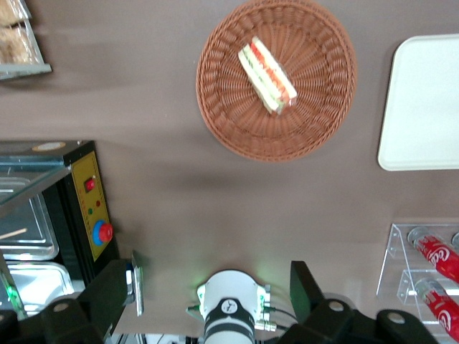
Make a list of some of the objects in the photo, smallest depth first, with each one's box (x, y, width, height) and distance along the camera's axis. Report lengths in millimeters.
- wrapped sandwich: [238, 37, 59, 78]; 465 mm
- brown wicker basket: [197, 0, 159, 161]; 523 mm
- packaged bread: [0, 27, 39, 37]; 524 mm
- red coke bottle: [415, 277, 44, 65]; 567 mm
- red coke bottle: [407, 226, 52, 57]; 569 mm
- white tray: [379, 34, 80, 137]; 584 mm
- metal tray: [0, 177, 59, 84]; 589 mm
- metal tray: [7, 262, 67, 53]; 627 mm
- clear acrylic rack: [377, 224, 82, 120]; 721 mm

